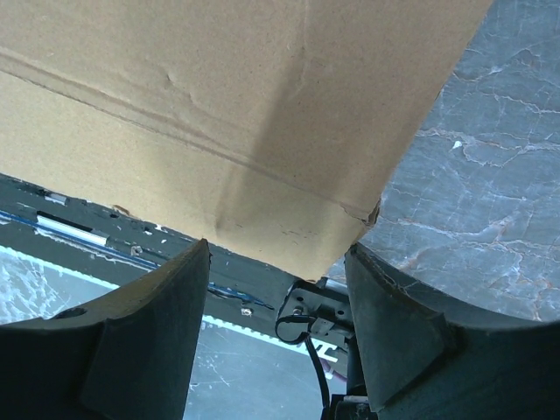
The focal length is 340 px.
[request] How far do I shift left or right to line up with the cardboard near x=243, y=124?
[reply] 1.0 centimetres to the left
[request] How far is the cardboard near x=243, y=124 beyond where the jaws currently end, along the gripper axis?
[reply] roughly 0.9 centimetres
